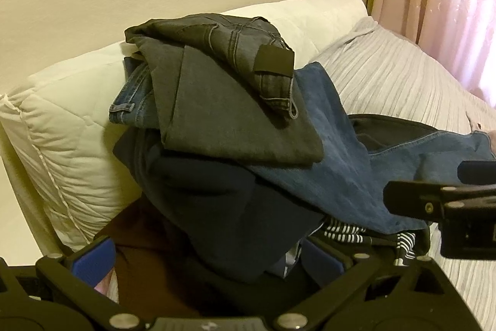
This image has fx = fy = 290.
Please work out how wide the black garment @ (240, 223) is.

10.0 centimetres.

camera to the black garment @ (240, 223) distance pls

33.0 centimetres.

